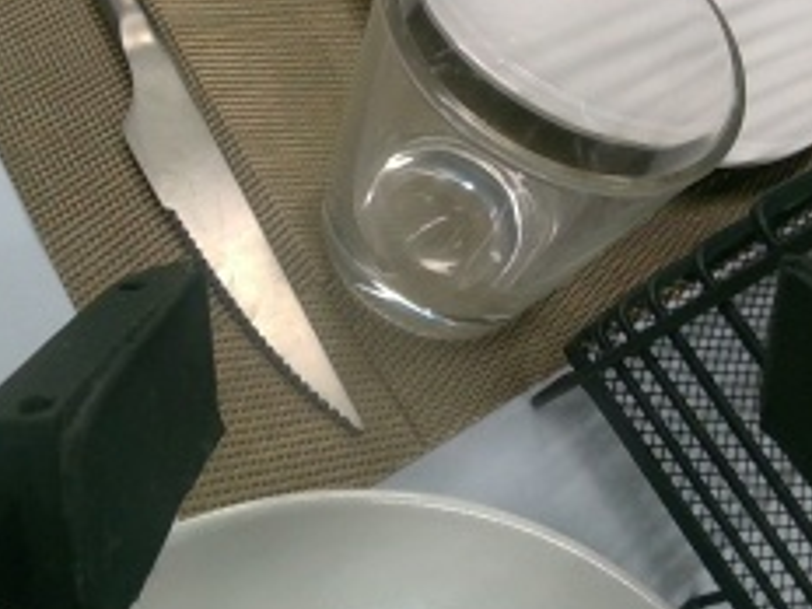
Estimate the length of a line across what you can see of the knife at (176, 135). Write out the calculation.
True size ~ 2.0 cm
Opposite edges: (137, 156), (205, 120)
Size in the image = sqrt((205 - 137)**2 + (156 - 120)**2) = 77 px
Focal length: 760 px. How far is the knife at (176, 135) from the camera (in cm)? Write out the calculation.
Distance from the camera = focal length * true size / size in the image = 760 * 2.0 / 77 = 19.7 cm
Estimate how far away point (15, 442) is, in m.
0.063
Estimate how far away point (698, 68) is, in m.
0.157
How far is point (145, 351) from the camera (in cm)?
7.7
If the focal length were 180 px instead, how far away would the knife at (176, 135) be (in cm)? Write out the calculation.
Distance from the camera = focal length * true size / size in the image = 180 * 2.0 / 77 = 4.7 cm
